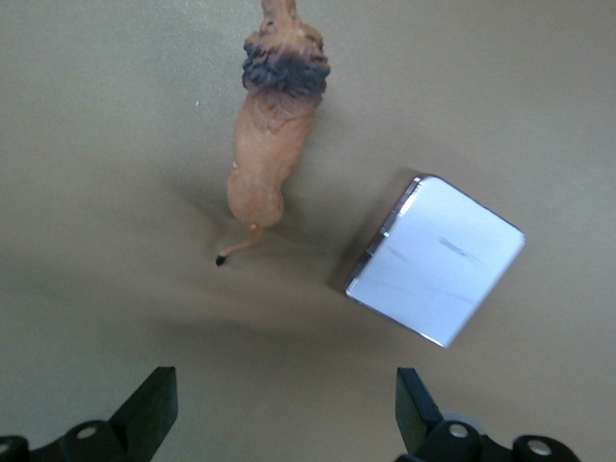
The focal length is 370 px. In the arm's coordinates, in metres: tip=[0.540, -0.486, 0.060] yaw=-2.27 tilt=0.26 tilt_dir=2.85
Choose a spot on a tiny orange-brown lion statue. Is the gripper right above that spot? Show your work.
Tiny orange-brown lion statue: pixel (285, 64)
Where the gripper would land: (282, 299)
Error right in the picture ~ 0.005 m
Error up in the picture ~ 0.127 m
Picture right, in the arm's axes = (cos(yaw), sin(yaw)) = (cos(-2.27), sin(-2.27)) = (-0.644, -0.765)
Picture up, in the arm's axes = (-sin(yaw), cos(yaw)) = (0.765, -0.644)
Move = error right * picture right + error up * picture up = 0.005 * (-0.644, -0.765) + 0.127 * (0.765, -0.644) = (0.094, -0.086) m
New position = tip + move = (0.540, -0.486) + (0.094, -0.086) = (0.634, -0.572) m
Distance to move = sqrt(0.094**2 + (-0.086)**2) = 0.127 m
Lined up (within 0.02 m)? 0.127 >= 0.02, so no
